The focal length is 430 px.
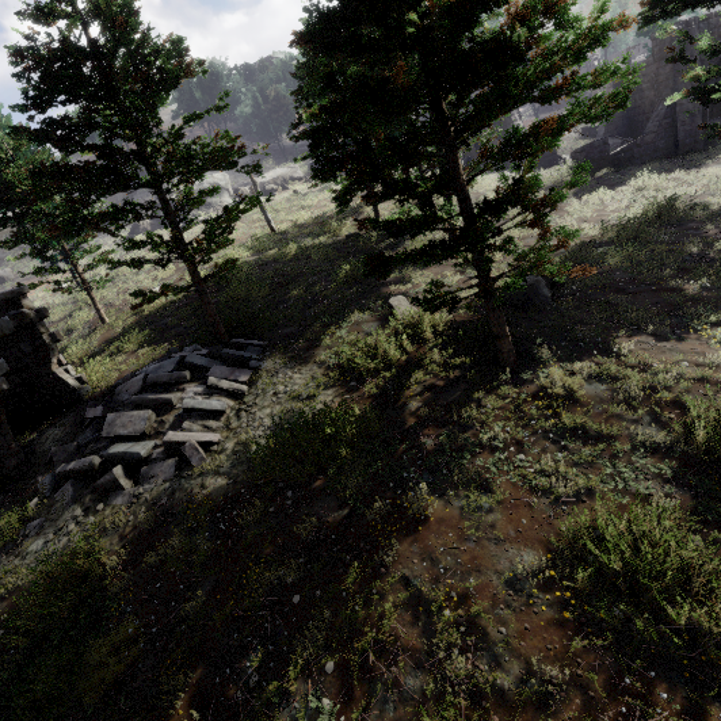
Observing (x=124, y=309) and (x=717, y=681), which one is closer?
(x=717, y=681)

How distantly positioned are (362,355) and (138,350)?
33.4ft

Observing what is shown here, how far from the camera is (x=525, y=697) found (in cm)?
478

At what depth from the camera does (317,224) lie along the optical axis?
93.1 feet

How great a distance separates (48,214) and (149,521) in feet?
27.4

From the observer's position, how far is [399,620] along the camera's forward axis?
577 centimetres

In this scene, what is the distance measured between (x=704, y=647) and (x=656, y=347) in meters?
5.79

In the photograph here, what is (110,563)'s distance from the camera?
27.8 ft

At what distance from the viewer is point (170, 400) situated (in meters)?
11.3

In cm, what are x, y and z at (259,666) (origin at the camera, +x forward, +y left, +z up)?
(593, 136, -405)

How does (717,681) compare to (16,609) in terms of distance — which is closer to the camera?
(717,681)

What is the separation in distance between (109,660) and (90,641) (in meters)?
0.72

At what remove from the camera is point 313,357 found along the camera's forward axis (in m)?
12.5

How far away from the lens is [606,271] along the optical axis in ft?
42.3

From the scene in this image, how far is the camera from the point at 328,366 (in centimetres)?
1182

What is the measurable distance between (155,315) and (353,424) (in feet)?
49.1

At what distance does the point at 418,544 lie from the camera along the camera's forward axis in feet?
21.3

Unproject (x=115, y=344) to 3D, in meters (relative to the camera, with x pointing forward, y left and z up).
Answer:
(17.28, 10.05, 0.66)

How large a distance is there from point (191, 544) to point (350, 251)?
640 inches

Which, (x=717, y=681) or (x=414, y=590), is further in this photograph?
(x=414, y=590)

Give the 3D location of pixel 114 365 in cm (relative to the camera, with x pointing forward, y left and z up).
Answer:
(1644, 960, -16)

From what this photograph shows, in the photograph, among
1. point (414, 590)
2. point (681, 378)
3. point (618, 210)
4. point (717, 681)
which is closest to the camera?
point (717, 681)

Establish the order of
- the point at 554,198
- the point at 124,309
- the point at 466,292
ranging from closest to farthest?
the point at 554,198
the point at 466,292
the point at 124,309
